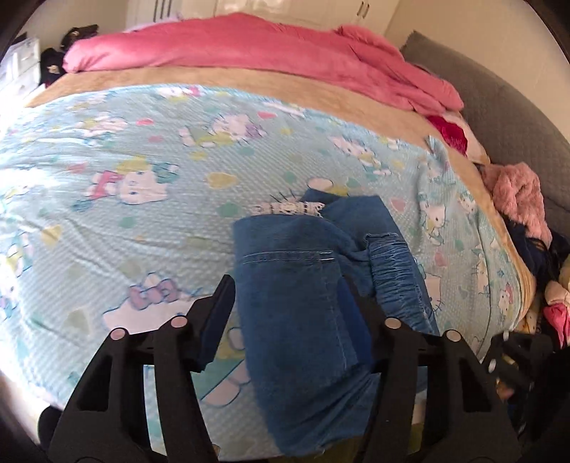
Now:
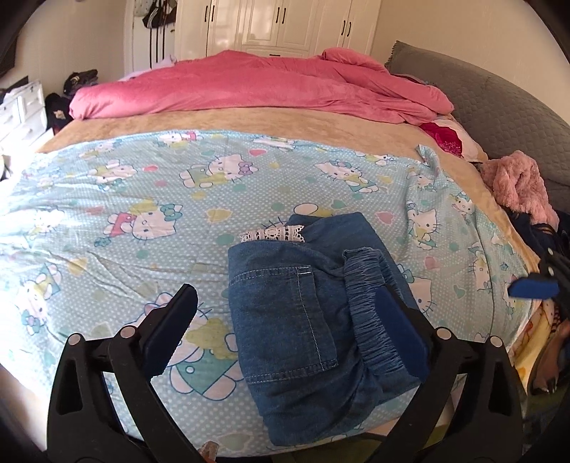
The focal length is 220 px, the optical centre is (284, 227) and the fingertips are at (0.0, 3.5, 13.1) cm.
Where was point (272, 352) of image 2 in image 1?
[291, 354]
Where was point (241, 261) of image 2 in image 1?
[250, 238]
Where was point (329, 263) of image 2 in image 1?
[352, 245]
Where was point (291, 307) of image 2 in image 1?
[313, 299]
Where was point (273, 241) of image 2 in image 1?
[290, 217]
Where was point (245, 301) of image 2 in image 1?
[256, 289]
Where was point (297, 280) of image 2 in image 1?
[319, 267]
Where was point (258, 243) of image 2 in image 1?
[272, 219]
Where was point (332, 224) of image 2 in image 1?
[352, 205]
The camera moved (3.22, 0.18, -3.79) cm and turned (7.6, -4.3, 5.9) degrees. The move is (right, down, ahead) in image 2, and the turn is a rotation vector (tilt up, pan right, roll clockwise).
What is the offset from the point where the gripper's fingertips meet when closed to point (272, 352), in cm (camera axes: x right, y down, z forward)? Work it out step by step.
Same point in image 1: (291, 354)
Lens distortion: too large to triangulate
Depth by eye: about 14.6 cm
Right of the camera: about -0.9 cm
Down from the camera: about 9.4 cm
From the fingertips = (right, down, depth) - fingertips = (-0.9, 9.4, 14.6) - (0.0, 3.5, 13.1) = (-0.9, 5.9, 1.5) cm
Between the fingers? no
